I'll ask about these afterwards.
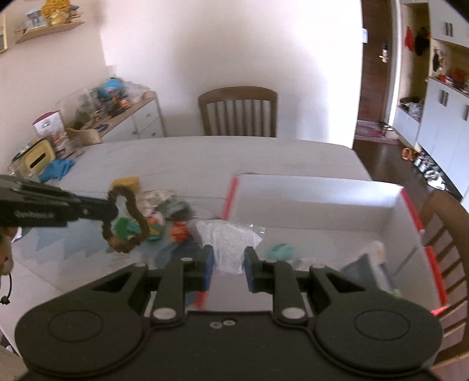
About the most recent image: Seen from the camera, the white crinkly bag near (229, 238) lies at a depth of 0.159 m.
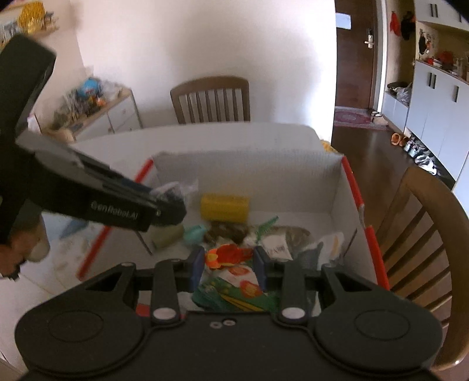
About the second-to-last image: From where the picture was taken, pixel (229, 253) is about 0.151 m away.
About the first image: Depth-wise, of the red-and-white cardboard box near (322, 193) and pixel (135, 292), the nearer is pixel (135, 292).
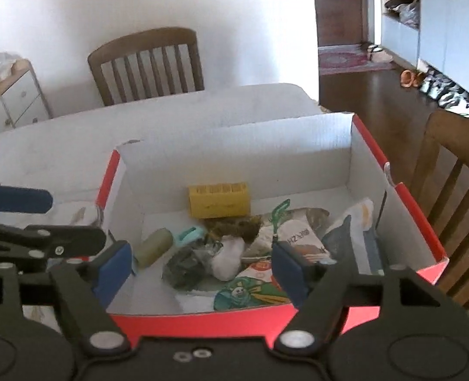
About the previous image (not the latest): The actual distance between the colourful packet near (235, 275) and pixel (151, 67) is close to 1.361 m.
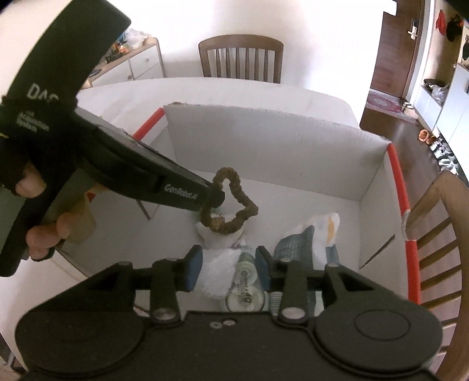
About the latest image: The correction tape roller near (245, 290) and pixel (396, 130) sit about 2.331 m from each other.
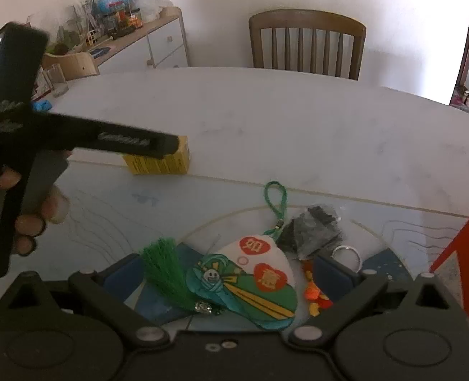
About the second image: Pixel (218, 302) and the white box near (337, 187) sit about 0.219 m from each other.
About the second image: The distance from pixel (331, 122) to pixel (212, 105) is 0.750 m.
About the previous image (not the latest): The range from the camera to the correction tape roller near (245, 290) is 0.196 m.
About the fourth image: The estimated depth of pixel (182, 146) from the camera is 0.291 m.
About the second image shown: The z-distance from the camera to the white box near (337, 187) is 0.282 m.
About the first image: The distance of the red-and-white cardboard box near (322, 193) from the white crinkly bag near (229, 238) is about 0.216 m.
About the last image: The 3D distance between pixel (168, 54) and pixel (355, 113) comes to 0.875 m.
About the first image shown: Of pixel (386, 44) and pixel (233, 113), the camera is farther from pixel (386, 44).
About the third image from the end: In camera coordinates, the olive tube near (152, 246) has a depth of 0.350 m.
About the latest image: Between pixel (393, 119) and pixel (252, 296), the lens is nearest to pixel (252, 296).
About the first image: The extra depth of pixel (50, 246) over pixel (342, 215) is 0.054 m.
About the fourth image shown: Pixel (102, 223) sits 0.188 m from the camera.
